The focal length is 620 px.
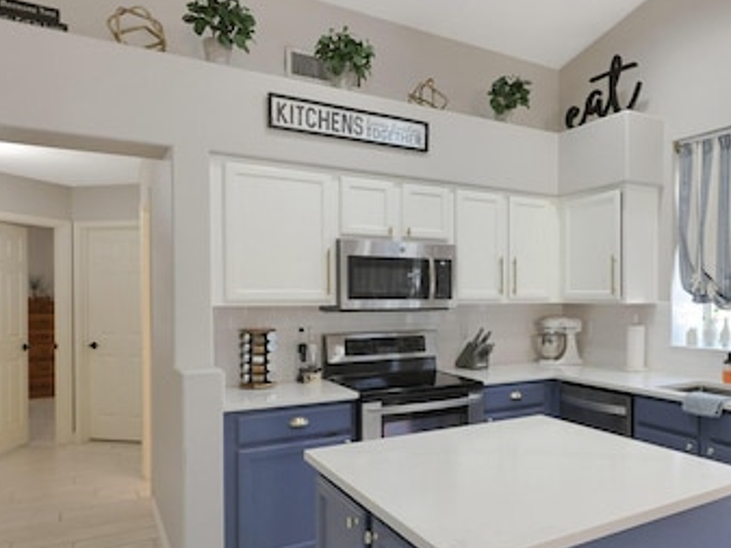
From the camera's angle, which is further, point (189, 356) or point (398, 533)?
point (189, 356)

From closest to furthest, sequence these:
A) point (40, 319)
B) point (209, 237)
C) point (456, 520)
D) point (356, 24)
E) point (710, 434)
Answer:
1. point (456, 520)
2. point (710, 434)
3. point (209, 237)
4. point (356, 24)
5. point (40, 319)

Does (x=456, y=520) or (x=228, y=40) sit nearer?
(x=456, y=520)

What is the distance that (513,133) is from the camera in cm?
415

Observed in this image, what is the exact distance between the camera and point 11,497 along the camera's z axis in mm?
4890

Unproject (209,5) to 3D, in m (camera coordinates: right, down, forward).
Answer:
(-0.73, -1.33, 3.34)

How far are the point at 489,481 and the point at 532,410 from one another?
231 cm

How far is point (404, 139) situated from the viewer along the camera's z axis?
3.76 m

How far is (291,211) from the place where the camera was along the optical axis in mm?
3546

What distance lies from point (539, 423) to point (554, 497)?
2.78 ft

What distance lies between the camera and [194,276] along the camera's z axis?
3.27 m

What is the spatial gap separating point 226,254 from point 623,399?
232 cm

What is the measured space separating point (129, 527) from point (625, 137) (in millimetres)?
3937

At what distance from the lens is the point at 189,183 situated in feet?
10.7

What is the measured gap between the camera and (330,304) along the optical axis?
11.9 feet

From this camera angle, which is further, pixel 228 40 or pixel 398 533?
pixel 228 40

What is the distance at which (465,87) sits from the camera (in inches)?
175

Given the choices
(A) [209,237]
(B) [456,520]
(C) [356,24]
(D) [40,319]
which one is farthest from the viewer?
(D) [40,319]

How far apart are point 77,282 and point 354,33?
3995 mm

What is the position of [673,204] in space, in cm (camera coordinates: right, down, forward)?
(203, -46, 378)

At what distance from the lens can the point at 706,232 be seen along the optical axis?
11.6ft

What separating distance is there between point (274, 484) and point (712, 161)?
312 centimetres

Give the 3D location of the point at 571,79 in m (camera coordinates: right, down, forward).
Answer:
(1.63, -1.54, 4.68)
